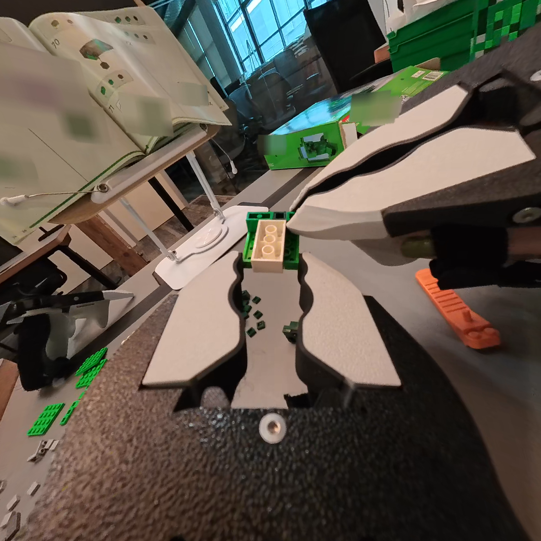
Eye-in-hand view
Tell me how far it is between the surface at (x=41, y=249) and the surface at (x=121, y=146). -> about 1346 millimeters
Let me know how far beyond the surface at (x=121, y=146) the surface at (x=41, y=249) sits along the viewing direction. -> about 893 millimeters
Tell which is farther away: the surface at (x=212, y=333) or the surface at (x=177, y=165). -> the surface at (x=177, y=165)
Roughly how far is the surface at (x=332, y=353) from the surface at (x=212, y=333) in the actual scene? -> about 39 millimeters
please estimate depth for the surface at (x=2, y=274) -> about 1111 millimeters
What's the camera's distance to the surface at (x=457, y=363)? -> about 139 millimeters
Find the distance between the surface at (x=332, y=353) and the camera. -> about 70 millimeters
